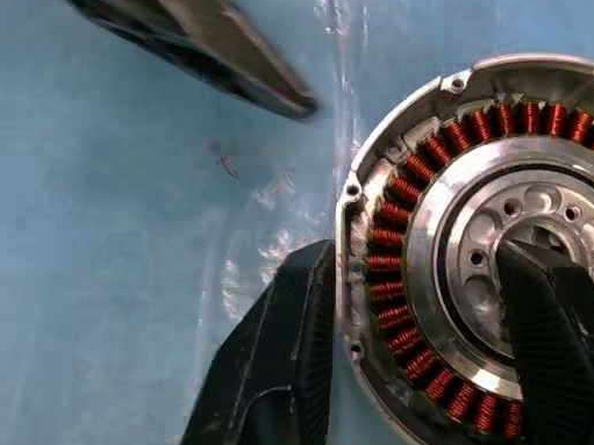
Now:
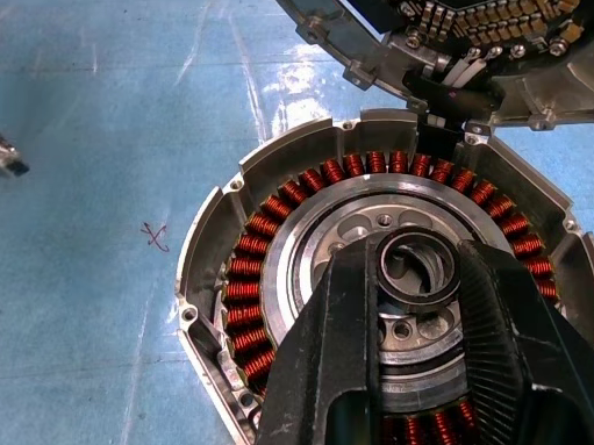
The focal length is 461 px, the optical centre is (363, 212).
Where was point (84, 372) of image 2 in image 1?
[158, 290]
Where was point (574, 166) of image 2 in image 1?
out of view
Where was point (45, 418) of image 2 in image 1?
[126, 328]
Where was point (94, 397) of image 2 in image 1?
[169, 315]
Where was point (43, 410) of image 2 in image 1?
[123, 320]
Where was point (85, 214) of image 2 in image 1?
[152, 122]
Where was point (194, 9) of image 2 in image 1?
out of view
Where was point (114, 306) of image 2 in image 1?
[185, 227]
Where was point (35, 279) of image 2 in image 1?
[106, 188]
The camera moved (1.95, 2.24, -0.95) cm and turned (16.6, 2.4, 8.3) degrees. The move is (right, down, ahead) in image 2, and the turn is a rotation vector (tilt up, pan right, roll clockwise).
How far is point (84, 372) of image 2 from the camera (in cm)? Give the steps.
Match in image 1: (158, 290)
Lens distortion: small
With the camera's turn undone = (158, 290) rotated by (-16.6, -2.4, -8.3) degrees = (136, 478)
Disparity in y = 478 − 372 = 106 px
Pixels from centre = 478 − 212 = 266 px
Depth = (focal length × move down − pixels from centre × move ahead) ÷ disparity = (461 × 2.24 − 266 × (-0.95)) ÷ 106 = (1032.64 − (-252.7)) ÷ 106 = 1285.34 ÷ 106 = 12.1 cm
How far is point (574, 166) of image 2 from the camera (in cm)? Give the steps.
Match in image 1: out of view, so can't triangulate
Depth ≈ 16.4 cm
